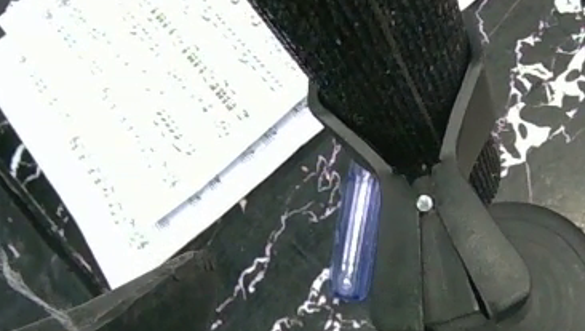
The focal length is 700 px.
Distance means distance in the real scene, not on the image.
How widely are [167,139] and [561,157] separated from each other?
24.1 cm

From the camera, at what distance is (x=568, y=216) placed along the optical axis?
13.96 inches

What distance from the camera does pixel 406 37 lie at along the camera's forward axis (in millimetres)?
130

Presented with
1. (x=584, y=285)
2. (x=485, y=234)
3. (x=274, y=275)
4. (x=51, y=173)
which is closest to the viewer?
(x=485, y=234)

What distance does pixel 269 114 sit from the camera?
1.415 ft

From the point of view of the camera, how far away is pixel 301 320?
398 millimetres

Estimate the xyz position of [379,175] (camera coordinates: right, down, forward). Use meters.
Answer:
(0.021, 0.002, 0.166)

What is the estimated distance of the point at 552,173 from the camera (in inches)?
14.32

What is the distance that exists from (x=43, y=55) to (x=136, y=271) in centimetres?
17.0

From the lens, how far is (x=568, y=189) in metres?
0.358

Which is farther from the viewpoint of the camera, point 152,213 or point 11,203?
point 11,203

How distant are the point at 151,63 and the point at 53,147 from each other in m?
0.083

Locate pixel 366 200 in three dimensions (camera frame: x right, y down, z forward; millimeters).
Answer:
(42, 19, 383)

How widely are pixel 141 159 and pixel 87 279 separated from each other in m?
0.081

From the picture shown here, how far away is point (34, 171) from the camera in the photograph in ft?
1.614

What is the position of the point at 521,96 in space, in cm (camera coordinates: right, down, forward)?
(13.1, -4.0, 38.1)

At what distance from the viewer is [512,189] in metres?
0.370

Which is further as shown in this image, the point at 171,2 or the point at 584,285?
the point at 171,2

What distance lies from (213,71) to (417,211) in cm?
31.7

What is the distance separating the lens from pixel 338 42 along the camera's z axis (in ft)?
0.415

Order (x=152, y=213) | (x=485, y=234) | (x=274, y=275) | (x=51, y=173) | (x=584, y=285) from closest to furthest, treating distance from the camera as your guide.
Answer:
(x=485, y=234), (x=584, y=285), (x=274, y=275), (x=152, y=213), (x=51, y=173)

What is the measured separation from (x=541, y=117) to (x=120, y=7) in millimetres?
290

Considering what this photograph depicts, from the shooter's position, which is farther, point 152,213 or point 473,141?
point 152,213
